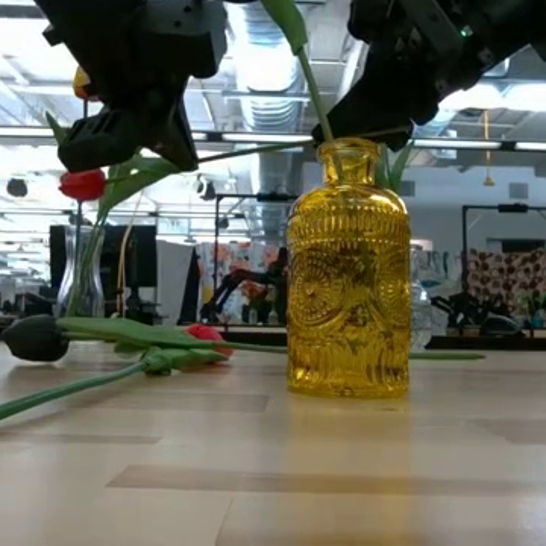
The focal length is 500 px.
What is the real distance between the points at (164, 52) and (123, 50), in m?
0.028
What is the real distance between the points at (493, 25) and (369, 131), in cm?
11.9
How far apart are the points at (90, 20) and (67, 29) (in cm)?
1.8
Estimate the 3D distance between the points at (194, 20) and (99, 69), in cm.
7.6
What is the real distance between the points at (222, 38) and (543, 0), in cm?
24.8
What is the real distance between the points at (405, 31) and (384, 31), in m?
0.031
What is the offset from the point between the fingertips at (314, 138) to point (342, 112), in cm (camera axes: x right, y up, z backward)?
2.0, 1.4, 2.1
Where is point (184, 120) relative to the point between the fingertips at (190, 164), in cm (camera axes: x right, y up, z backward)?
0.0, 3.2, 2.6
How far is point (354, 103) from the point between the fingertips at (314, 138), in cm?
4.2
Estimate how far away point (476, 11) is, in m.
0.377
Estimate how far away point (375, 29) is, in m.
0.410
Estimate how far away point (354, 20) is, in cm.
41.9
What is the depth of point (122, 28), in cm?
32.5
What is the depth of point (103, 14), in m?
0.319
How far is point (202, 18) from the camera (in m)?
0.333
